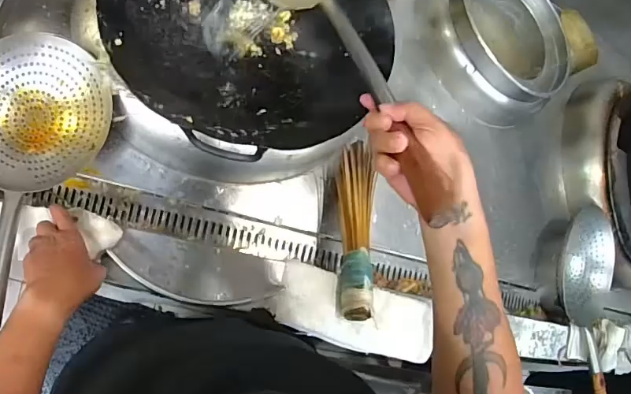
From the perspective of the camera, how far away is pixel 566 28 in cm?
105.3

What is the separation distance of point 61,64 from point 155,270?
0.33m

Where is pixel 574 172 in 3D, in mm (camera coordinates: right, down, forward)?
(683, -62, 1122)

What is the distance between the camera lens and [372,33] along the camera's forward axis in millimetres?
717

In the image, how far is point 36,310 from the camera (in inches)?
17.01

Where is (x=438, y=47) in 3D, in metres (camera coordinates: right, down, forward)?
(0.272, -0.302, 0.962)

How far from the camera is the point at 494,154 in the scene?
1016 millimetres

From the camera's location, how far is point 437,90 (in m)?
0.99

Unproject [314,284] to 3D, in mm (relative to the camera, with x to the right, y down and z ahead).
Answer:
(2, 129, 715)

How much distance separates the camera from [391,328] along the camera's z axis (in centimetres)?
72.0

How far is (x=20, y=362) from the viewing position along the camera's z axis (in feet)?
1.30

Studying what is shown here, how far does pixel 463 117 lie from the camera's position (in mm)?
1007

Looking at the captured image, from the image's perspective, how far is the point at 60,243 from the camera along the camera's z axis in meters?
0.50
